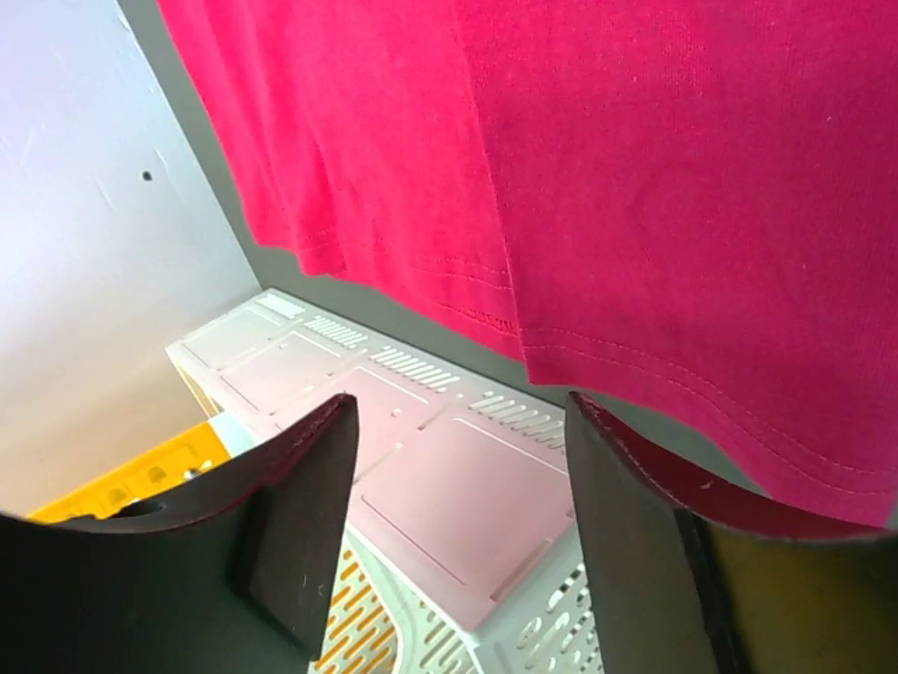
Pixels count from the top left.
**Would lifting the red cloth at column 637, row 195 straight up in the picture leave it on the left side of the image? Return JSON.**
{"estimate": "no"}

**If the centre marker had to be moved to sit on the red cloth at column 637, row 195, should the marker go left or right? Return JSON.**
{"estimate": "right"}

